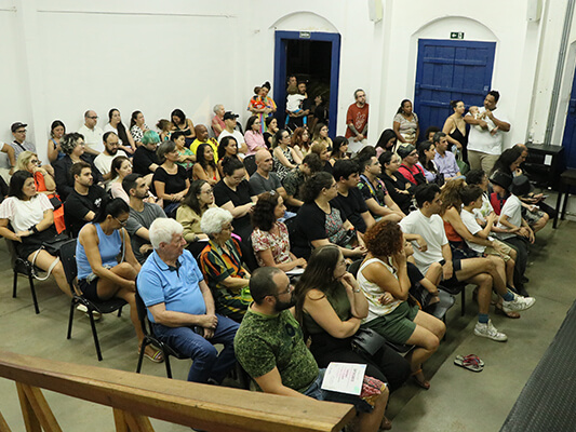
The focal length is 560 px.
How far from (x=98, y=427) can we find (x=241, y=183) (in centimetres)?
266

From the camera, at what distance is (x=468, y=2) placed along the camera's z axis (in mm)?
8646

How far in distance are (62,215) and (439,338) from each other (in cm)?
361

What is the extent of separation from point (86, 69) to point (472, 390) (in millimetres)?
7249

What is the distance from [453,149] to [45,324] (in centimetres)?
627

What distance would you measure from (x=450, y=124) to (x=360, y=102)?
1.75 m

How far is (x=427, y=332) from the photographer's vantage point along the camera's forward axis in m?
3.81

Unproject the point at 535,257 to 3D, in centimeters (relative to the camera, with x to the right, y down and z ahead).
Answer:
(286, 48, 646)

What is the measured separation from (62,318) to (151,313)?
70.0 inches

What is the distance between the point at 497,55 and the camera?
8.61m

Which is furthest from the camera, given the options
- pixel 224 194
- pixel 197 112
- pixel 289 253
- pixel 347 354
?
pixel 197 112

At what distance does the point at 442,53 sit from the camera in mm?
9166

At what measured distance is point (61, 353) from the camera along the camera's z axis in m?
4.27

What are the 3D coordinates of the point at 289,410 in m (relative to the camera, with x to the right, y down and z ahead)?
(0.00, 0.39, 1.11)

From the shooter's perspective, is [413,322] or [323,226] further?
[323,226]

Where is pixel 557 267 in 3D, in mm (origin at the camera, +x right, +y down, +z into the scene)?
(2993, 571, 6222)

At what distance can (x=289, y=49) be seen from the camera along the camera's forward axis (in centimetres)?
1310

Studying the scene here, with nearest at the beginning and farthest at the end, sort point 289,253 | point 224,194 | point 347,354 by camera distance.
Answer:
point 347,354 < point 289,253 < point 224,194

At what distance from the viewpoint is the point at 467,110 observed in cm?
915

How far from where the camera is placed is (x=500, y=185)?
5.79m

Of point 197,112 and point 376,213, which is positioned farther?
point 197,112

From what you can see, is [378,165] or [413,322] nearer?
[413,322]

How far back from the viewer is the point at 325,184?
4.52 m
